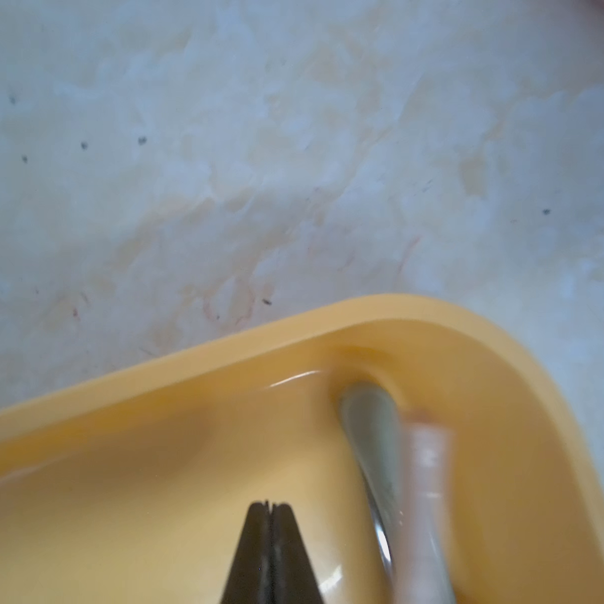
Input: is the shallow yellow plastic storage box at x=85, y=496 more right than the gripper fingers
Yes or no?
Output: no
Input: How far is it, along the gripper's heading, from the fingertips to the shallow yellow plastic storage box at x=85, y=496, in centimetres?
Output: 0.7 centimetres
